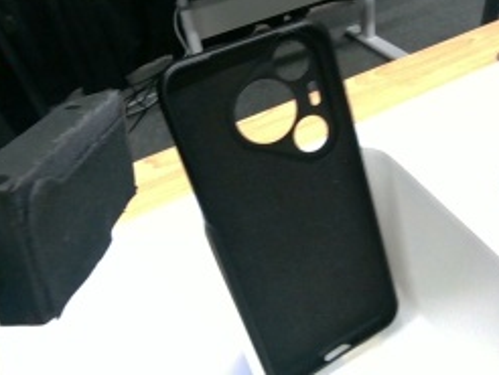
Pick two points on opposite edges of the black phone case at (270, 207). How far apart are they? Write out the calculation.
Physical size ≈ 7.7 cm
Endpoints: (207, 229), (363, 177)
Apparent size = √((363 − 207)² + (229 − 177)²) = 164 px
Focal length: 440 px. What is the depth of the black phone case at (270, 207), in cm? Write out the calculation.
Depth = focal length × physical size / apparent size = 440 × 7.7 / 164 = 20.7 cm
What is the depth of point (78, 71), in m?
1.89
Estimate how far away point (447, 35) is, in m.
1.84
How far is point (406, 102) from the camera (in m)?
0.41
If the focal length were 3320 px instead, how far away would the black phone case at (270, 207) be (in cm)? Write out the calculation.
Depth = focal length × physical size / apparent size = 3320 × 7.7 / 164 = 155.9 cm
